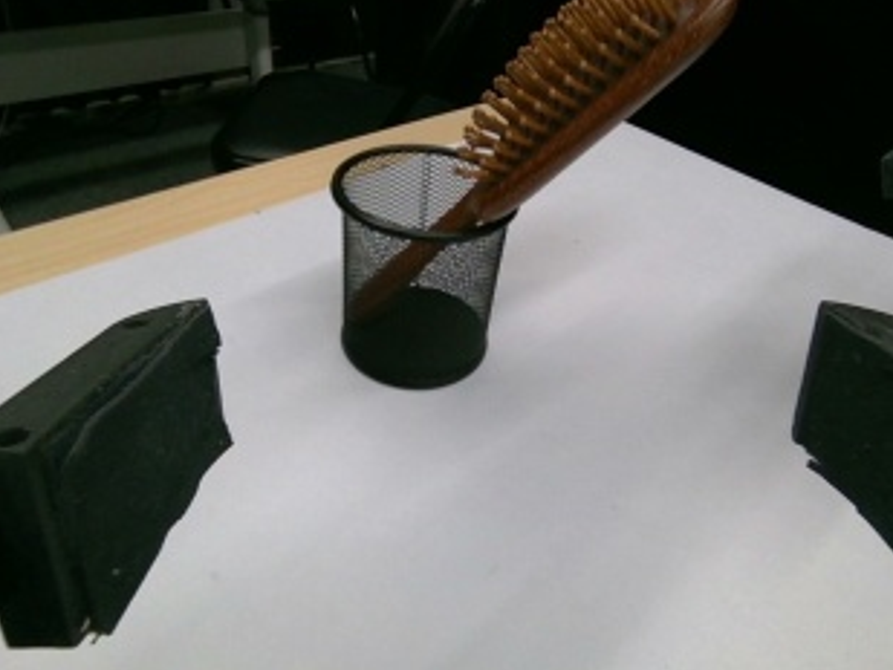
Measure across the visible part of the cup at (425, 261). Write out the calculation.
Real span ~ 12.7 cm
Edges: (419, 144), (433, 384)
Apparent span = sqrt((433 - 419)**2 + (384 - 144)**2) = 240 px
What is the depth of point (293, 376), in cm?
33.2
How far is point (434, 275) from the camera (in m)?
0.288
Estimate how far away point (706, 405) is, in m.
0.351
